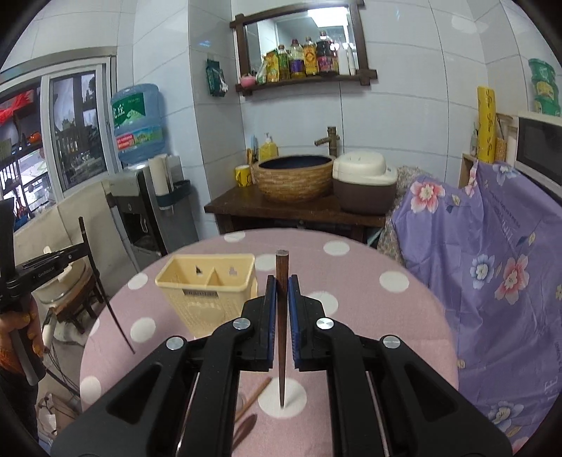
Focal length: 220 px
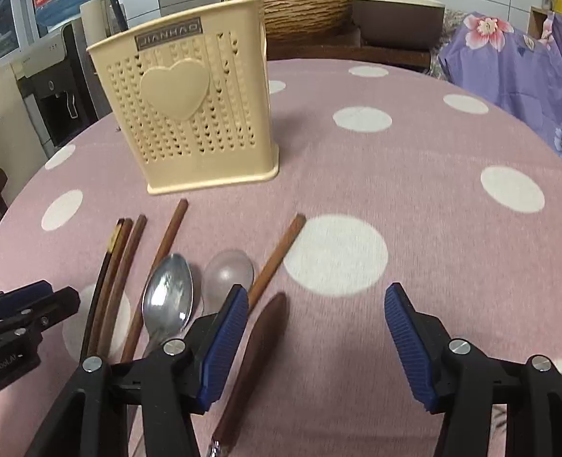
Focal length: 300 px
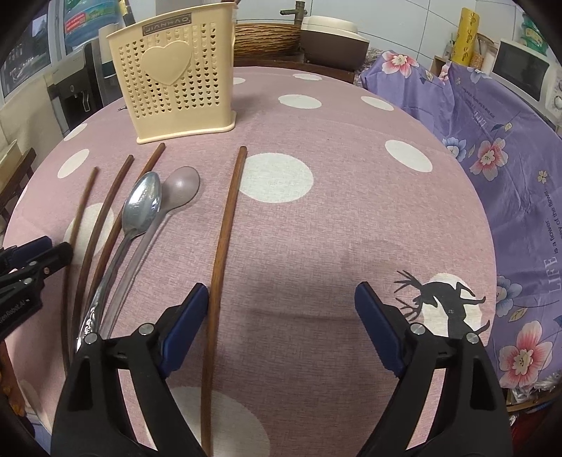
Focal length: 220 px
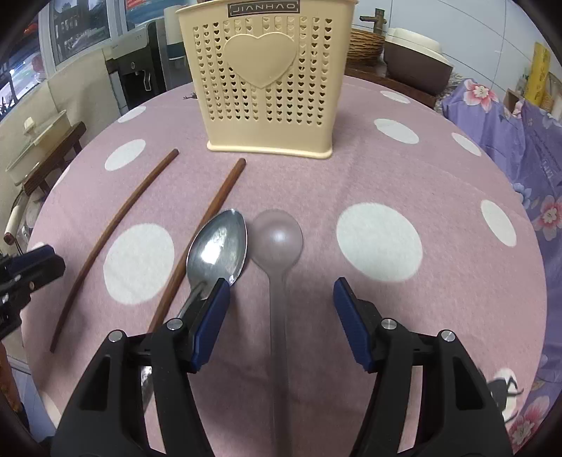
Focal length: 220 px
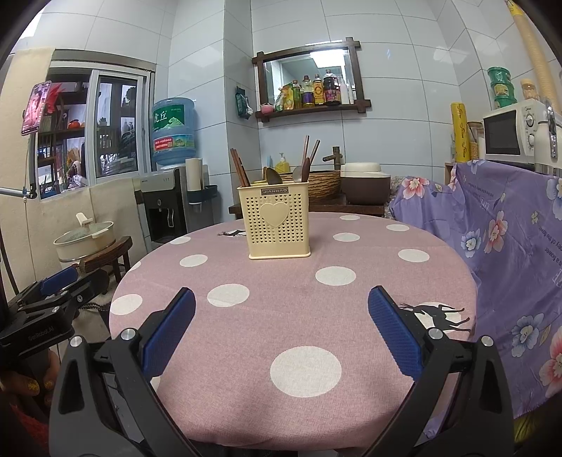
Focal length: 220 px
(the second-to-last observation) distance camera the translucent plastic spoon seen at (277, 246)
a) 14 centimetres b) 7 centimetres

a

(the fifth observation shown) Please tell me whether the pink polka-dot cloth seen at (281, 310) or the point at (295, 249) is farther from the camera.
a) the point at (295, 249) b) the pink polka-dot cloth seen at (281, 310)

a

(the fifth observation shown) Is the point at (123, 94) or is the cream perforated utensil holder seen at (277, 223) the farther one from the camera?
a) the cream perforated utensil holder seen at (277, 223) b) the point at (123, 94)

b

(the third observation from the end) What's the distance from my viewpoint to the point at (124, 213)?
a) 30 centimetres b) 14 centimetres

b

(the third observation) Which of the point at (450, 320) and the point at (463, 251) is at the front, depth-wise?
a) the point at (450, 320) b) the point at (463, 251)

a

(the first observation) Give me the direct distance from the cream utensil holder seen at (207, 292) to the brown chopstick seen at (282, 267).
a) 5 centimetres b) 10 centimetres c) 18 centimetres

c

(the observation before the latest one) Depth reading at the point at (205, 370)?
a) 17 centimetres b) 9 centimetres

b

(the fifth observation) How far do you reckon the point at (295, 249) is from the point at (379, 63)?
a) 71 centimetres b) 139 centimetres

b

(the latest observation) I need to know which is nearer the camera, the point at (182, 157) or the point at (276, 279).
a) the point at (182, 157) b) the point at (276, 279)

b

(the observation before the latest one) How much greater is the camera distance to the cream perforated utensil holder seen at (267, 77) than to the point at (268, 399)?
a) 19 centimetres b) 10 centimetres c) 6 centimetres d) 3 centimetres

c

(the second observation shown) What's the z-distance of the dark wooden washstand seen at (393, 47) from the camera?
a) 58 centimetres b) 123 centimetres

a

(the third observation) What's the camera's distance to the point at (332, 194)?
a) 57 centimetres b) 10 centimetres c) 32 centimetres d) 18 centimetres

d

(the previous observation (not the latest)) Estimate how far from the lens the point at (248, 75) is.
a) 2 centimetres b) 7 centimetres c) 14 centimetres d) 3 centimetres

c

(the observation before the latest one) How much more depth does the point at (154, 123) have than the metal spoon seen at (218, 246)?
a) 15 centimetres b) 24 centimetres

a

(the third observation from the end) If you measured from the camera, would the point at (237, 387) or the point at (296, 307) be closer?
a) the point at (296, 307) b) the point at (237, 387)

b

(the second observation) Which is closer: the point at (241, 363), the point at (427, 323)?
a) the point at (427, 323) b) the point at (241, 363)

a

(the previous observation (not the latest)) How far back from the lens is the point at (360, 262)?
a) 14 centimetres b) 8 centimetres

a

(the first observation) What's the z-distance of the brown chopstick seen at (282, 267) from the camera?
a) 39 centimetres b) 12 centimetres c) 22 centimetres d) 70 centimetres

b

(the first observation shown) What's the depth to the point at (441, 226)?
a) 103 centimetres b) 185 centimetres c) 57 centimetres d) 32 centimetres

c

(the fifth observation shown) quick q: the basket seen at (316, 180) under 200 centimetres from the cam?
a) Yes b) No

a

